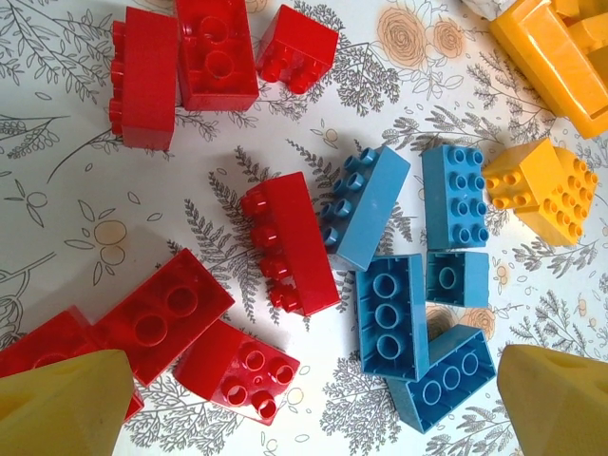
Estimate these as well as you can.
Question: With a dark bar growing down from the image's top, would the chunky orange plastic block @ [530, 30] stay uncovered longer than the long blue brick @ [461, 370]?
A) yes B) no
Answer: B

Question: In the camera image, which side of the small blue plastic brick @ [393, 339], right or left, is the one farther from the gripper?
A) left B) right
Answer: B

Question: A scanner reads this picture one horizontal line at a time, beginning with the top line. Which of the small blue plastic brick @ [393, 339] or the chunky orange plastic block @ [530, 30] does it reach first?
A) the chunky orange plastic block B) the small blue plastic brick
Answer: A

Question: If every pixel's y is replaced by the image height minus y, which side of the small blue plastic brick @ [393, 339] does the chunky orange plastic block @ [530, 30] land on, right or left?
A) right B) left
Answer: A

